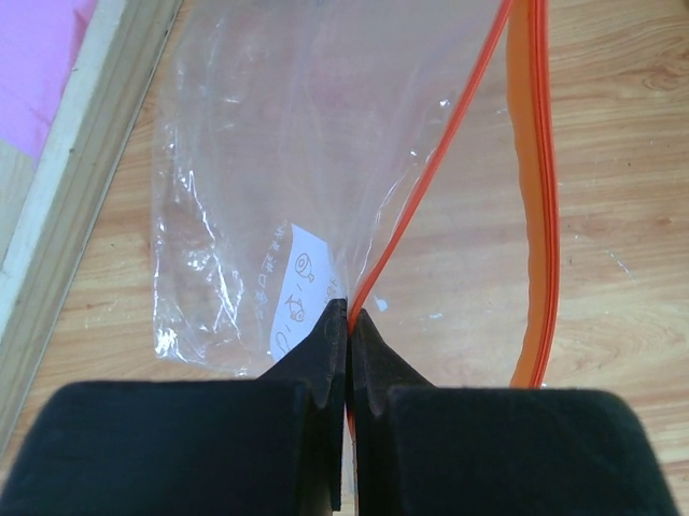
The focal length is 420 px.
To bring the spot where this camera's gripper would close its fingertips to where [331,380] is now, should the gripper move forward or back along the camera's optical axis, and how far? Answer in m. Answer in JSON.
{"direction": "back", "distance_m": 0.068}

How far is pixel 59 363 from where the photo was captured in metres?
0.319

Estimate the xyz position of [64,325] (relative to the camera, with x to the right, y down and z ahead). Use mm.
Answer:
(-217, 48, 314)

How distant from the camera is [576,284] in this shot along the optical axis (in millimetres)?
305

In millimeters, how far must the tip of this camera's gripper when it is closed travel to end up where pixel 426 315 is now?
171

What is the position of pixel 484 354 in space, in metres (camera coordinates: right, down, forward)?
(0.100, 0.069, 0.314)

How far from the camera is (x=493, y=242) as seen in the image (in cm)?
30.1

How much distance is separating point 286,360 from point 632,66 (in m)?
0.319

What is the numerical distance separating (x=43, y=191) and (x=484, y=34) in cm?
29.6

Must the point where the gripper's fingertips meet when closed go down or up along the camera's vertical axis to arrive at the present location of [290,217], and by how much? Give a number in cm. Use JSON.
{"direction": "up", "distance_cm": 5.0}

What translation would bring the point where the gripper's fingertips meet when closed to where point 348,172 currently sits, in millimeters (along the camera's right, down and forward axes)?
(-1, -81, 145)

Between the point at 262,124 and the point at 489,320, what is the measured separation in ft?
0.707

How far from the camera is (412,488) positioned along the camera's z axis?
3.1 centimetres

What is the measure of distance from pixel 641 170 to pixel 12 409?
493 millimetres

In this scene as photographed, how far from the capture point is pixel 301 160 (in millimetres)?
293

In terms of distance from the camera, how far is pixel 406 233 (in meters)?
0.301

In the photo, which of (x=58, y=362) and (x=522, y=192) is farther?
(x=58, y=362)

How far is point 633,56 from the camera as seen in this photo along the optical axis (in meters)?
0.281

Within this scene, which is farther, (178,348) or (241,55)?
(178,348)

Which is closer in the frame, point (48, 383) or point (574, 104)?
point (574, 104)

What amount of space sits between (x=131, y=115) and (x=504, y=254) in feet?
0.909

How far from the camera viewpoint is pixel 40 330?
11.71 inches

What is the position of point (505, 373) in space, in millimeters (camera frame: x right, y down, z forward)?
(116, 85, 316)

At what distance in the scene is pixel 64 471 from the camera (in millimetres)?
30

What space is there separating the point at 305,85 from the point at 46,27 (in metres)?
0.173
